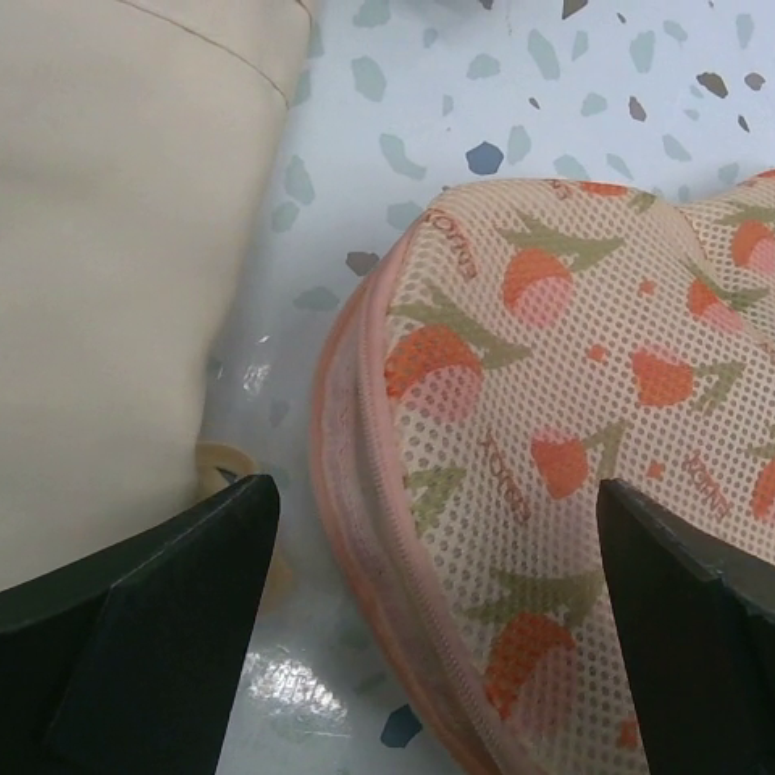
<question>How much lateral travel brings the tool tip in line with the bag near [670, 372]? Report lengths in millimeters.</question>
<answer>67 to the right</answer>
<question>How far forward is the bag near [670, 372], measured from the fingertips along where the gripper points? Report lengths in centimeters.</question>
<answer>4.5</answer>
